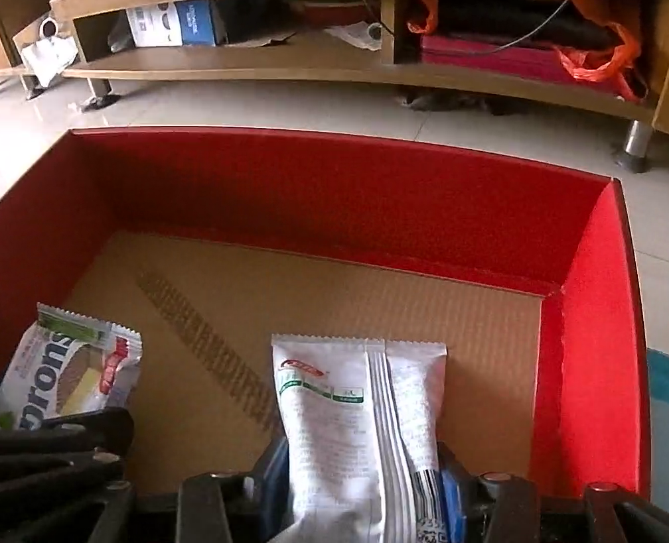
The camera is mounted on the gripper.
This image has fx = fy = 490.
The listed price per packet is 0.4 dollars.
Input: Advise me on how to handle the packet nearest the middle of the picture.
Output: Hold it gently by its sides so that the wrapper doesn't tear and the contents aren't crushed.
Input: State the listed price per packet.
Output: The listed price is 0.4 dollars per packet.
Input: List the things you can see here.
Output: There are two sealed packets, a red-sided box, black gripper parts, a wooden shelf unit with metal legs, and assorted items on the shelf.
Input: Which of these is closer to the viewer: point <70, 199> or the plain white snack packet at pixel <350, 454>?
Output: the plain white snack packet at pixel <350, 454>
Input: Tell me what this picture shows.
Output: A black gripper reaches over an open box with red sides and a brown cardboard base, with two packets in front of it and a wooden shelf unit standing on a pale tiled floor behind.
